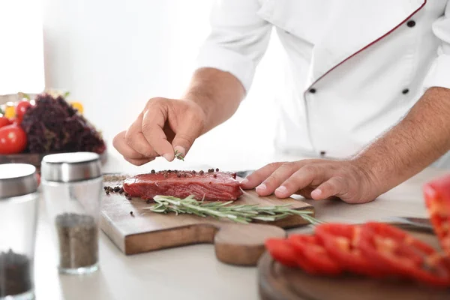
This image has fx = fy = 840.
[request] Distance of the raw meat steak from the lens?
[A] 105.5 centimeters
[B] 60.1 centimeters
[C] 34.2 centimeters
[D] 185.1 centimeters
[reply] [A] 105.5 centimeters
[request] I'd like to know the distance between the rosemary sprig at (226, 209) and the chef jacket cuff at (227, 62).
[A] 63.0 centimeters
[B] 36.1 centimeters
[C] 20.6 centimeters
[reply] [A] 63.0 centimeters
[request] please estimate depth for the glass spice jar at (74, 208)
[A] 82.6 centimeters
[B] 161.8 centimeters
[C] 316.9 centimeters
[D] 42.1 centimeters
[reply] [A] 82.6 centimeters
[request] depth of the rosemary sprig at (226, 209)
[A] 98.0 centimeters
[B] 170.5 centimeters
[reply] [A] 98.0 centimeters
